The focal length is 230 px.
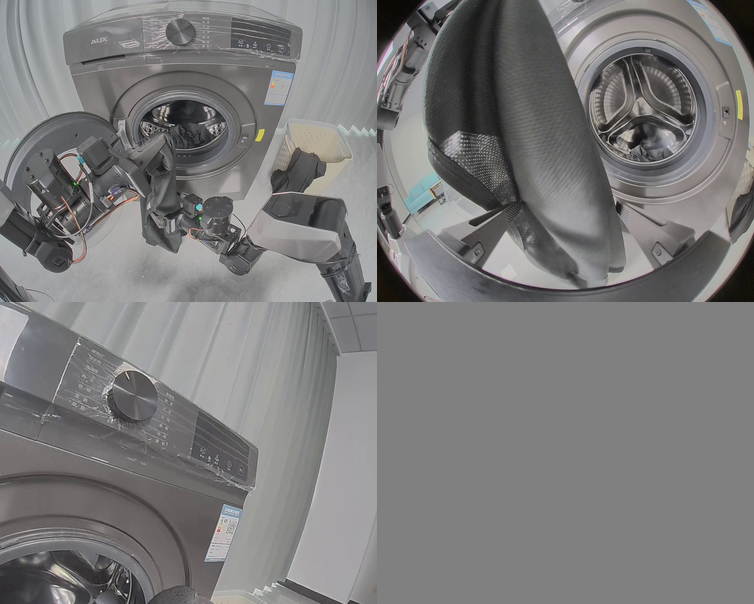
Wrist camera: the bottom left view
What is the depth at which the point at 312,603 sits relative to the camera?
1868mm

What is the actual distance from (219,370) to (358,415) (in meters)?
2.135

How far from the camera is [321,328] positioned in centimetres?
223.8

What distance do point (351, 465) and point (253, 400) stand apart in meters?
1.652

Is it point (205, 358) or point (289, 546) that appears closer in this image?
point (205, 358)

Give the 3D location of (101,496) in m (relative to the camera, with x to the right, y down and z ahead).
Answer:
(-0.106, 0.052, 0.265)

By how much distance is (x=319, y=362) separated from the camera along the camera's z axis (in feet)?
7.064

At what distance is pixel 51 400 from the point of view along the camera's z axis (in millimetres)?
204

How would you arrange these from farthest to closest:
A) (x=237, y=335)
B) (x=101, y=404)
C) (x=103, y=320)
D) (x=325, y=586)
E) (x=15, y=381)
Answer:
1. (x=325, y=586)
2. (x=237, y=335)
3. (x=103, y=320)
4. (x=101, y=404)
5. (x=15, y=381)

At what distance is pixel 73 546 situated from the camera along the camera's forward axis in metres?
0.240

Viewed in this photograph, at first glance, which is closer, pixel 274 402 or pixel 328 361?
pixel 274 402

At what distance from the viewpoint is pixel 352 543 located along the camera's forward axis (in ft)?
6.331

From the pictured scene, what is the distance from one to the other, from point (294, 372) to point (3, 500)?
2.001 metres

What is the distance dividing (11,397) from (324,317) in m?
3.105

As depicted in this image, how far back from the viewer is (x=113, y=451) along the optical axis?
0.259 meters

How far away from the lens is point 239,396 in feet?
4.229

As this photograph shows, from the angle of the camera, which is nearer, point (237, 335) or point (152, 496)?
point (152, 496)

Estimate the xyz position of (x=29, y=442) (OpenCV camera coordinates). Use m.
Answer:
(-0.157, -0.013, 0.202)

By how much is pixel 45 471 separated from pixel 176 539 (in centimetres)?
21.9

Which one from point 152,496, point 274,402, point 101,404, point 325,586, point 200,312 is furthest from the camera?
point 325,586

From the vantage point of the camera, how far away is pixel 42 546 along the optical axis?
216 millimetres

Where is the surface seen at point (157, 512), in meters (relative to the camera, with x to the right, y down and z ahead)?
(-0.044, 0.083, 0.315)

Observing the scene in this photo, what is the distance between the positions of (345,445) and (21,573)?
2891 millimetres
